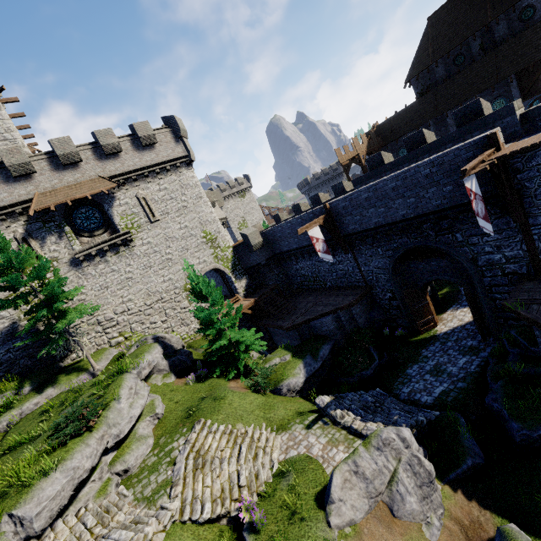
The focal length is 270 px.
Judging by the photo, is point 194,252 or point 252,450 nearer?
point 252,450

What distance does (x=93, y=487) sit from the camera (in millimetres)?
10586

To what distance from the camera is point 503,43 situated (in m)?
28.4

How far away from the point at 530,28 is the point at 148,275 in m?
42.2

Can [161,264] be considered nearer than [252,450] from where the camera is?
No

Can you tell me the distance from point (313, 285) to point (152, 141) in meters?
19.1

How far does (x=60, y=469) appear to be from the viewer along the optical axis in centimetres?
970

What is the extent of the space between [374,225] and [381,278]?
436 cm

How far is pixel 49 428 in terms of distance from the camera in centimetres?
1238

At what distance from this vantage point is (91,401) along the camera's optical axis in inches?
470

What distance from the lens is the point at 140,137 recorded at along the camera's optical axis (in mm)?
22438

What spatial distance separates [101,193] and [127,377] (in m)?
14.9

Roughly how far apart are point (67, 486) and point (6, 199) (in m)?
18.4

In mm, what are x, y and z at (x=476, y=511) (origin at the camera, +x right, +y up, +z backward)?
(6640, -7786, -8727)

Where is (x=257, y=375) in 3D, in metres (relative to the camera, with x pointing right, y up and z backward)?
(-0.80, -6.44, -16.55)

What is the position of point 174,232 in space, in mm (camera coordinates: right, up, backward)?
(-8518, 3340, -24016)

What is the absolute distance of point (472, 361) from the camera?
14.7m

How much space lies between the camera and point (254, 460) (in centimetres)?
1126

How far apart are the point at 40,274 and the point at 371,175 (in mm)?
22424

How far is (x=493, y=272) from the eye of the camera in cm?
1405

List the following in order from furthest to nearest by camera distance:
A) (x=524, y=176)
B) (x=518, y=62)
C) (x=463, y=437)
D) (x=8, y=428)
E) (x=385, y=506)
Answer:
(x=518, y=62) > (x=8, y=428) > (x=524, y=176) > (x=463, y=437) > (x=385, y=506)

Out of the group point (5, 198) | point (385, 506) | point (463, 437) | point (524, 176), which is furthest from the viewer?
point (5, 198)
